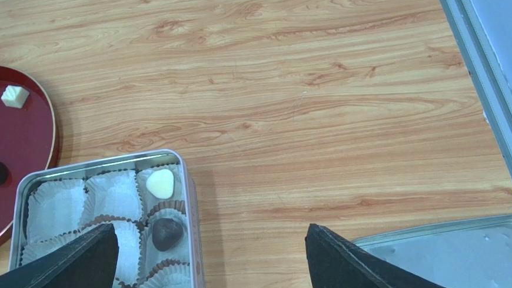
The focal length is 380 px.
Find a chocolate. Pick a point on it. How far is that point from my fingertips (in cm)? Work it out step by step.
Where the fingertips would meet: at (209, 233), depth: about 14.9 cm
Chocolate: at (165, 228), depth: about 38.8 cm
Ahead = object depth - fingertip depth = 38.8 - 14.9 = 23.9 cm
Right of the fingertips: about -4.6 cm
Down from the fingertips: about 2.2 cm
Distance = sqrt(ahead^2 + right^2 + down^2) = sqrt(23.9^2 + (-4.6)^2 + 2.2^2) = 24.4 cm
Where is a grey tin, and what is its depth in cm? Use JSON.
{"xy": [487, 257], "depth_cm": 35.3}
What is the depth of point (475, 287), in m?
0.344
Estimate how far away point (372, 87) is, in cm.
44.8
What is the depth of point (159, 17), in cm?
55.2
